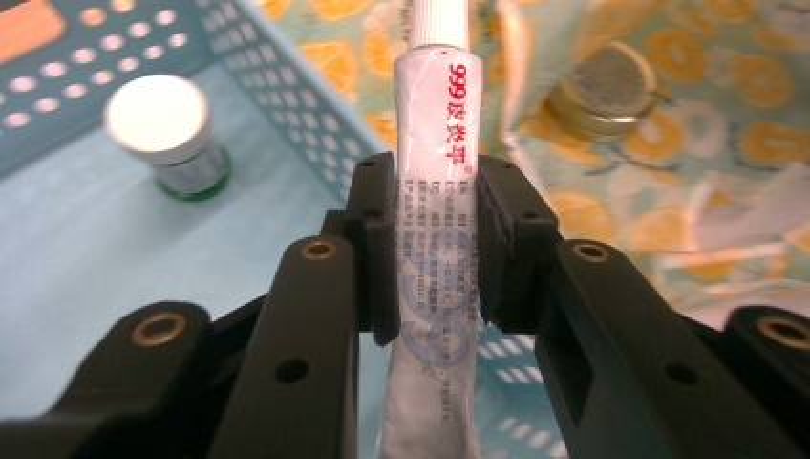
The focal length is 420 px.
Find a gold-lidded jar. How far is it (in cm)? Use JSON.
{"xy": [602, 98], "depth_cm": 25.7}
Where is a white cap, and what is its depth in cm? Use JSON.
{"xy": [442, 33], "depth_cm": 9.2}
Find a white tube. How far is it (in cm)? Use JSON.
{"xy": [428, 431], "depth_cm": 10.0}
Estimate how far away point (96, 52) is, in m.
0.210
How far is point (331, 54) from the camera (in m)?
0.255
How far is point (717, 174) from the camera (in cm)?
27.5
